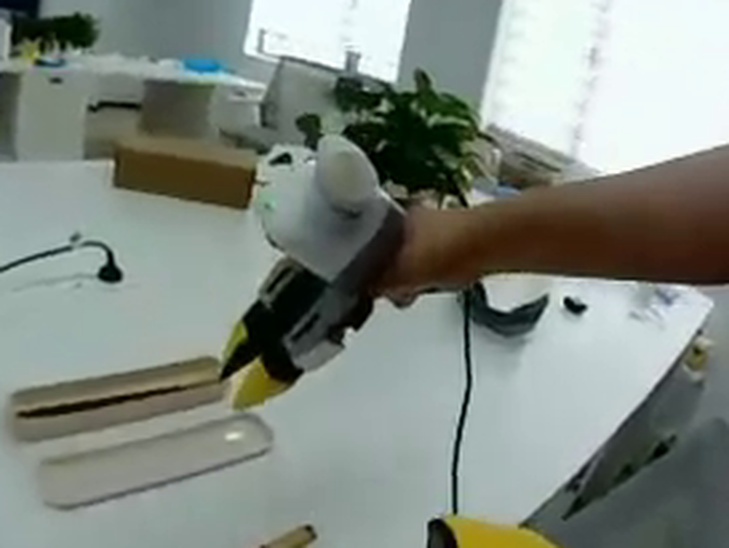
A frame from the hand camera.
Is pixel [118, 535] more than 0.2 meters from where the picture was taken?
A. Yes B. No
A
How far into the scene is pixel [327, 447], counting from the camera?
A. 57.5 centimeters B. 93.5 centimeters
A
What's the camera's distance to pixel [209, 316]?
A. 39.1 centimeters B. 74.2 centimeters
B
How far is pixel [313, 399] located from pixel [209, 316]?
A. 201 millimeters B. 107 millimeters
A
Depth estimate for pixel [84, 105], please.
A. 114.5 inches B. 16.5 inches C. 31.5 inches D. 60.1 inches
A
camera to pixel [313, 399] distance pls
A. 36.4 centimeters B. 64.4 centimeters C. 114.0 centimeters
B
